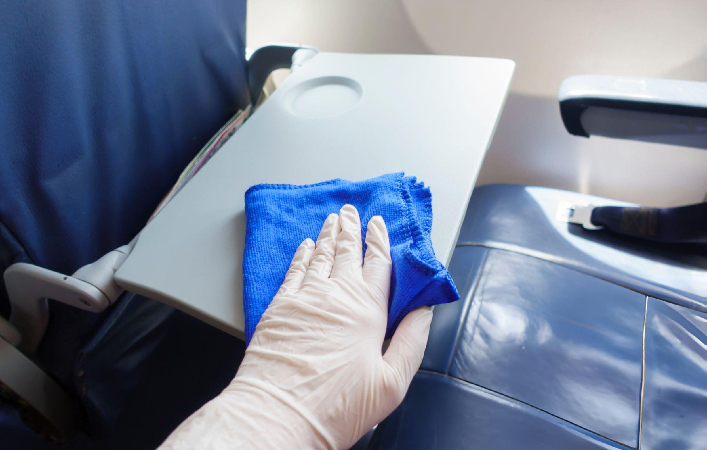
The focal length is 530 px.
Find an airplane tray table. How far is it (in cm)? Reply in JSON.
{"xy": [324, 148], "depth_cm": 49.2}
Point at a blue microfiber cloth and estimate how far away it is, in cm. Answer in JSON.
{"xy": [307, 220], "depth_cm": 42.7}
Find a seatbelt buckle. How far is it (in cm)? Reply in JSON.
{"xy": [576, 215], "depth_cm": 61.5}
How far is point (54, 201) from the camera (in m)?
0.42
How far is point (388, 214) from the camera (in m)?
0.41
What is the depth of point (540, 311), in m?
0.52
